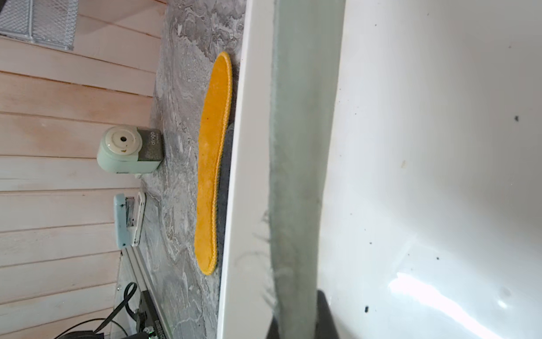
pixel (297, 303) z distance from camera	78 mm
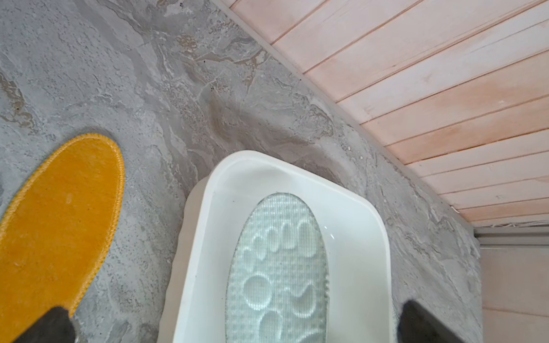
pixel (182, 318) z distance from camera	229 mm
